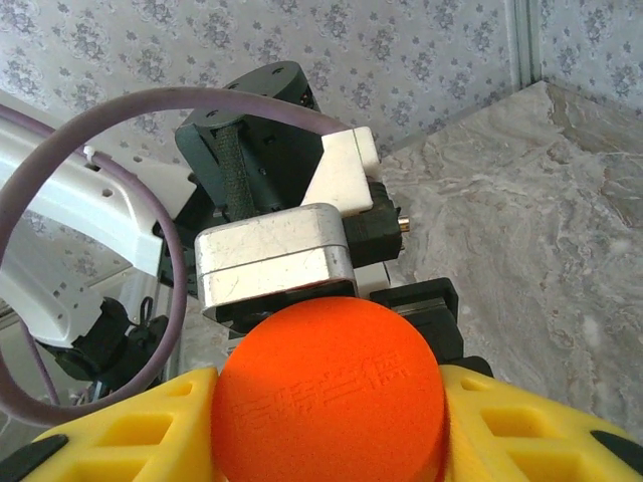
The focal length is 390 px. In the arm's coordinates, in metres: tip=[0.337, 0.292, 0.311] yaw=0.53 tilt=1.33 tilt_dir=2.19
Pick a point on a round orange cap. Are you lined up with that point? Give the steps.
Round orange cap: at (327, 393)
Going straight down, the gripper lands at: (327, 389)
Gap right in the picture: about 0.004 m
Gap up in the picture: about -0.008 m
Picture right, in the arm's axes = (cos(yaw), sin(yaw)) = (cos(0.53), sin(0.53)) = (0.863, 0.506)
Picture up, in the arm's axes = (-sin(yaw), cos(yaw)) = (-0.506, 0.863)
Move = gap right * picture right + gap up * picture up = 0.004 * (0.863, 0.506) + (-0.008) * (-0.506, 0.863) = (0.008, -0.005) m
Target = tip + move = (0.337, 0.292) + (0.008, -0.005) = (0.345, 0.287) m
Length of the move = sqrt(0.008^2 + (-0.005)^2) = 0.009 m
Lined up (within 0.02 m)? 0.009 < 0.02, so yes
